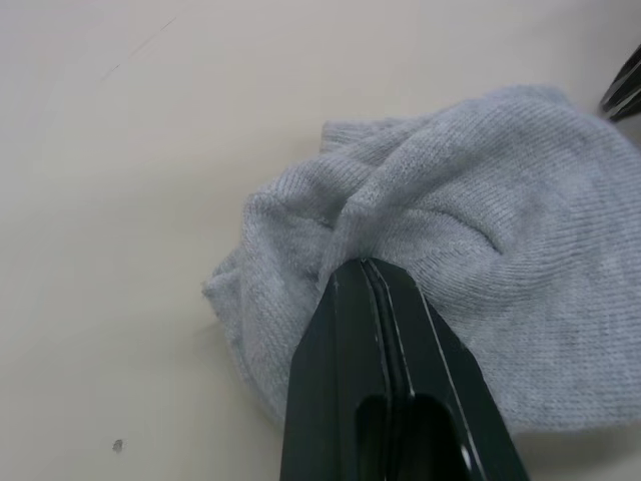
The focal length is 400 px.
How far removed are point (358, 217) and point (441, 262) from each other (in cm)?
2.2

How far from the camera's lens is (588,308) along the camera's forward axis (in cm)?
7.7

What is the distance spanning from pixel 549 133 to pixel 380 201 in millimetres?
40

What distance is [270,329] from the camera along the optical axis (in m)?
0.085

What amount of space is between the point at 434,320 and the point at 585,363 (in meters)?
0.032

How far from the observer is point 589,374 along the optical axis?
0.236ft

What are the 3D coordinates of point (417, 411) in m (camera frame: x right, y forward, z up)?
(0.014, 0.056, -0.025)

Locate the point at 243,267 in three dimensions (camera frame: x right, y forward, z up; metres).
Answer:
(-0.018, 0.092, -0.006)

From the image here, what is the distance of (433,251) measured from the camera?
92 millimetres

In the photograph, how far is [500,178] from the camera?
91mm

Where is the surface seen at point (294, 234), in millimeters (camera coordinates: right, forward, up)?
(-6, 99, 1)

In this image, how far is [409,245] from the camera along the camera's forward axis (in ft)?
0.305

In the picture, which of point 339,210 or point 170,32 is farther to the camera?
point 170,32

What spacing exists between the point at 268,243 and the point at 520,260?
5.6cm

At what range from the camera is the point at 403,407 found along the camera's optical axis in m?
0.056

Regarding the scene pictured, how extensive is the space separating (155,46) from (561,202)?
18.3 cm

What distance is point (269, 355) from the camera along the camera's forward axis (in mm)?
83

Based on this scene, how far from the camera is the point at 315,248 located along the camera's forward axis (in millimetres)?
98

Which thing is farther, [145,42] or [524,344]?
[145,42]

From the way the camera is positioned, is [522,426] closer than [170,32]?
Yes

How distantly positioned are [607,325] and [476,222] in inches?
1.26
